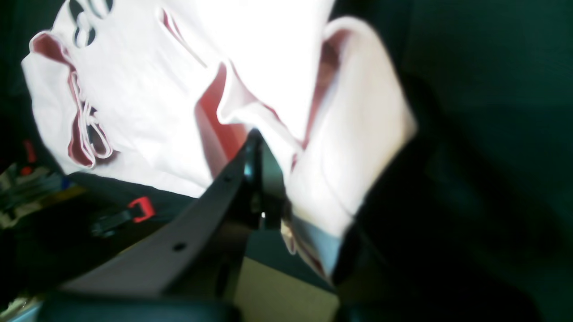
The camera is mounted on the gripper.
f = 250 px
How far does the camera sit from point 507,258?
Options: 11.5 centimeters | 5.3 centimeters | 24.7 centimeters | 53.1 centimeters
11.5 centimeters
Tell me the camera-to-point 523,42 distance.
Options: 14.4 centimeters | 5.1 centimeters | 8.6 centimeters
8.6 centimeters
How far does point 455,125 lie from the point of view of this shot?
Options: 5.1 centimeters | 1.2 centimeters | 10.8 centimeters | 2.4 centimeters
10.8 centimeters
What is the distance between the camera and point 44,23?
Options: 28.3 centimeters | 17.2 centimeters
28.3 centimeters
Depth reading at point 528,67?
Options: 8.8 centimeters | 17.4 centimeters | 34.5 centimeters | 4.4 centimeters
8.8 centimeters
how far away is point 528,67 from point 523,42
0.9 centimeters
